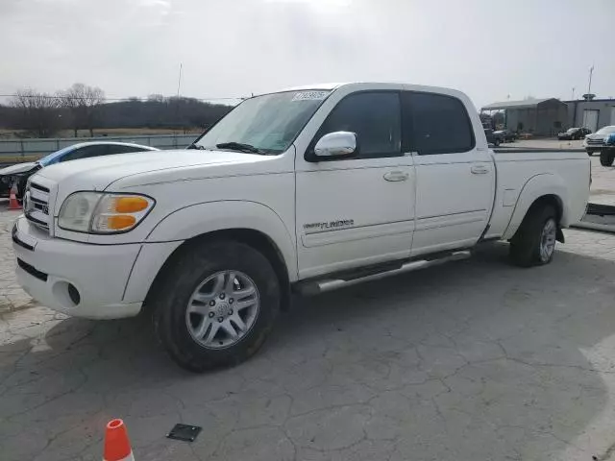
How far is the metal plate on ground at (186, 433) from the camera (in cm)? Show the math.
Opposite edges: (166, 436), (201, 427)
Real span ≈ 19.7 cm
Span in pixels = √((201 − 166)² + (436 − 427)²) = 36 px
Focal length ≈ 530 px
Distance = focal length × real span / span in pixels = 530 × 19.7 / 36 = 290.0 cm
